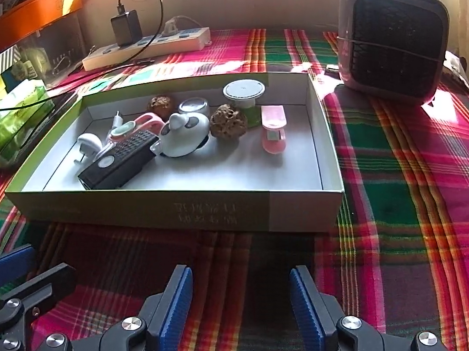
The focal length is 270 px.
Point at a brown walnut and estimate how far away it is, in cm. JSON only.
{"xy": [227, 122], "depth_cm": 19.1}
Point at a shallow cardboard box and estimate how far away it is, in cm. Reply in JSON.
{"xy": [154, 214], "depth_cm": 14.7}
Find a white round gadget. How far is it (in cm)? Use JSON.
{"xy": [183, 133], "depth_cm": 19.4}
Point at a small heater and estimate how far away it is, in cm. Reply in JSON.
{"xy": [392, 40], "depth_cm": 18.7}
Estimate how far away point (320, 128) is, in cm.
17.5
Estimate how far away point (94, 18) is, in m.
0.470
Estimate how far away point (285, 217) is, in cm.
14.0
